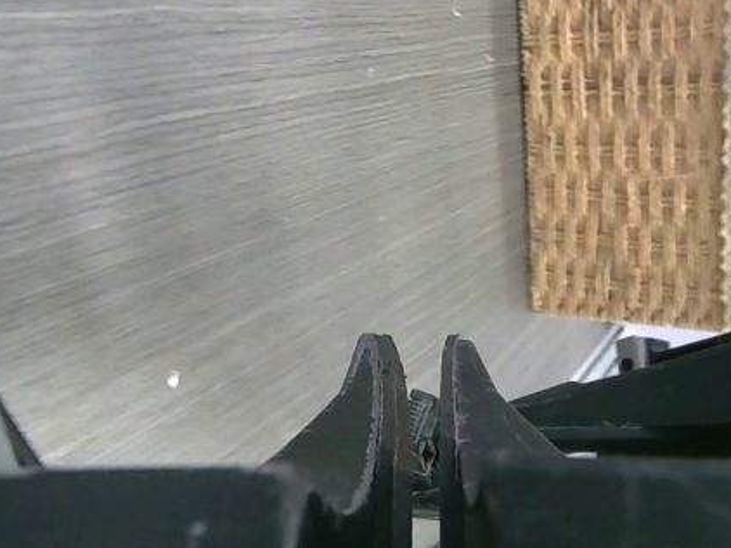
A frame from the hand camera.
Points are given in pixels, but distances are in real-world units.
Tell me how far it is between the spot at [186, 495] and the spot at [35, 399]. Tell me briefly.
They're about 0.204 m apart.
Tell me the distance from the camera to the spot at [186, 495]. Tell me briefly.
Around 0.034 m.
What's the z-distance of the spot at [35, 399] from the camera? Tell me briefly.
Estimated at 0.215 m.
